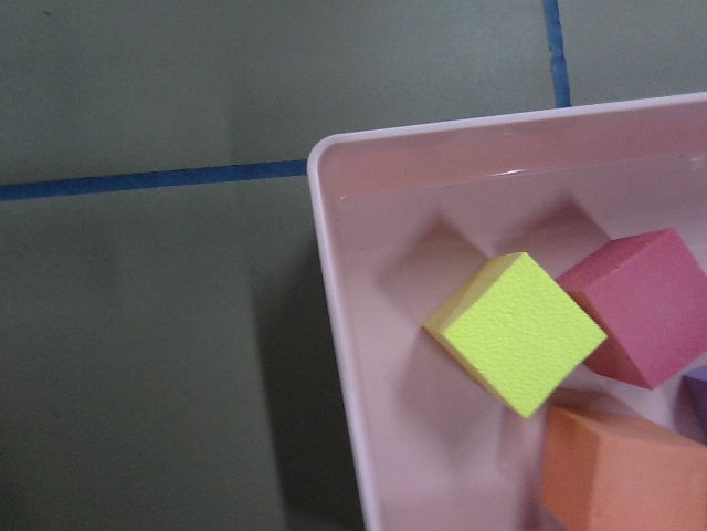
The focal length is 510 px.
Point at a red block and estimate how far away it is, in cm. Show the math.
Pixel: (642, 287)
Edge pixels: (618, 239), (665, 378)
Apparent size = sqrt((665 - 618)^2 + (378 - 239)^2) = 147 px
Actual size ≈ 8.4 cm
Distance = focal length * actual size / apparent size = 510 * 8.4 / 147 = 29.1 cm
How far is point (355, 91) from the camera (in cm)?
33.1
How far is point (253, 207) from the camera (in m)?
0.326
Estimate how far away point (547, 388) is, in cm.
26.1
